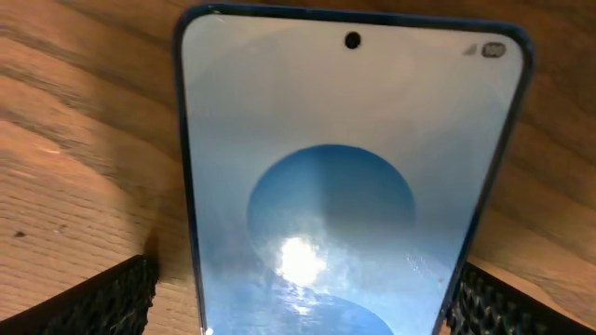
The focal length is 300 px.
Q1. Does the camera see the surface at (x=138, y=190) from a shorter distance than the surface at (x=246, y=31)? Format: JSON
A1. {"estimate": false}

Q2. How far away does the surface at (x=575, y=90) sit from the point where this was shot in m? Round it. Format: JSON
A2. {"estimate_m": 0.07}

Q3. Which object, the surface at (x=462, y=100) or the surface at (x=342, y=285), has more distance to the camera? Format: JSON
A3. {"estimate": "surface at (x=342, y=285)"}

